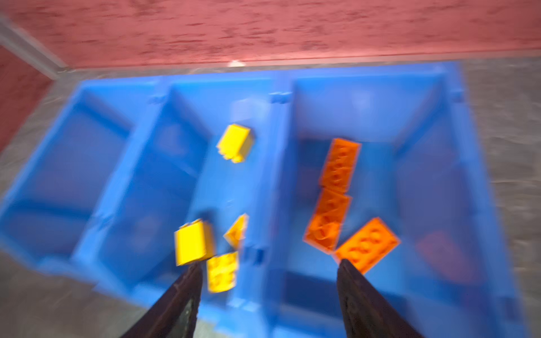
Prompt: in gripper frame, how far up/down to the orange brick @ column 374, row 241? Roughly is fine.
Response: Go 8 cm down.

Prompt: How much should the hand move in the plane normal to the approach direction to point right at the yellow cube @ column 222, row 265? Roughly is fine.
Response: Aligning the claw with the yellow cube @ column 222, row 265 in the tool frame takes 5 cm left and 10 cm down.

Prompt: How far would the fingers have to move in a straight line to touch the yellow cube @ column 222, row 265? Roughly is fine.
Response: That's about 13 cm.

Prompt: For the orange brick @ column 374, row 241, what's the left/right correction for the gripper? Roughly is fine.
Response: Looks like 12 cm right.

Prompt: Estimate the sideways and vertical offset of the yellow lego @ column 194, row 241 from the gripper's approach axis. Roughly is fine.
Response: It's 9 cm left and 10 cm down in the gripper's frame.

